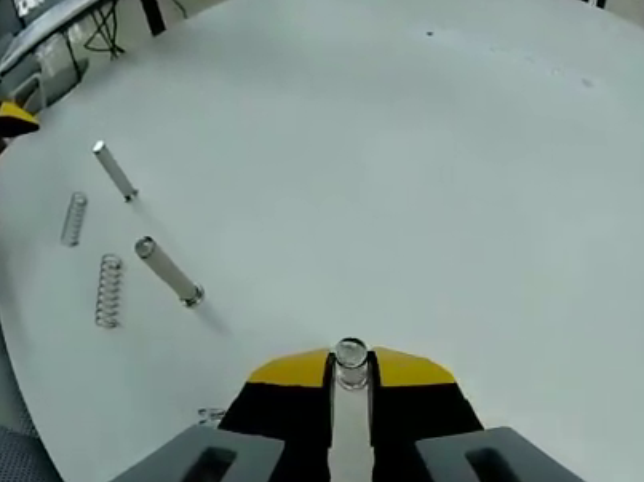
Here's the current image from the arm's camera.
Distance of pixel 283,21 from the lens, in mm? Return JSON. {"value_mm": 458}
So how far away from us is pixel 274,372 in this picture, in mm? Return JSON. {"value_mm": 94}
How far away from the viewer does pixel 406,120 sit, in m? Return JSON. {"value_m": 0.274}
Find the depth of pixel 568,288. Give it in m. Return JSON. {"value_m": 0.170}
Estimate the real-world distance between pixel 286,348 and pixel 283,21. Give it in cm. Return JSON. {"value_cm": 49.8}
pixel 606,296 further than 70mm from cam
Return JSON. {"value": true}
